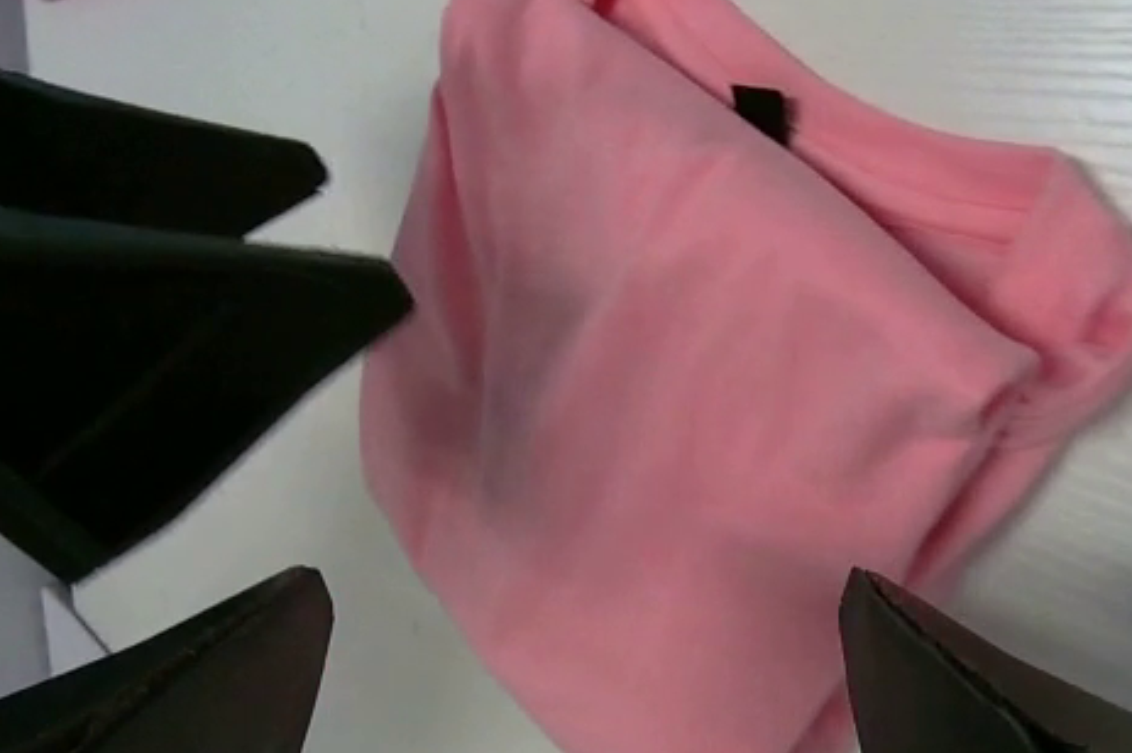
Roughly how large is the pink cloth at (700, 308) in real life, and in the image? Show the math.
Real size ≈ 19.4 cm
Endpoints: (462, 631), (854, 101)
Size in the image = √((854 - 462)² + (631 - 101)²) = 659 px
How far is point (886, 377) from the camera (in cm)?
20.3
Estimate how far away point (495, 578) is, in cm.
30.3
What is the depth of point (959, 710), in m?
0.10
